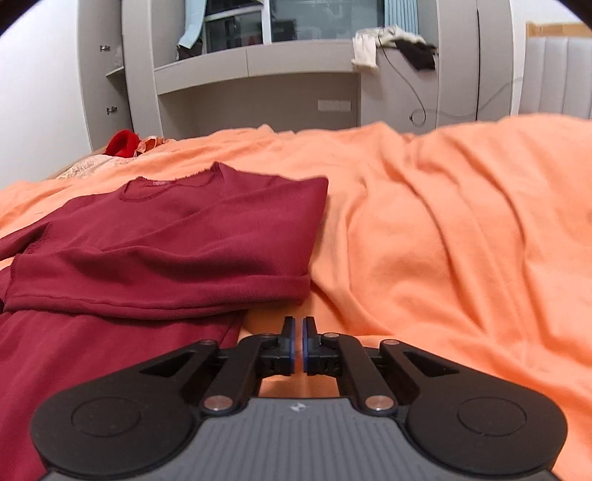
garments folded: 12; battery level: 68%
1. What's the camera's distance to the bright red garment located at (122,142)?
The depth is 1048 mm.
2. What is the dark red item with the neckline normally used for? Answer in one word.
Wearing
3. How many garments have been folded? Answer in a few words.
12 garments
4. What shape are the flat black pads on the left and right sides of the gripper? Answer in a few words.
Round, like discs
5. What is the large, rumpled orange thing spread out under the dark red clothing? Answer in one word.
Bedsheet
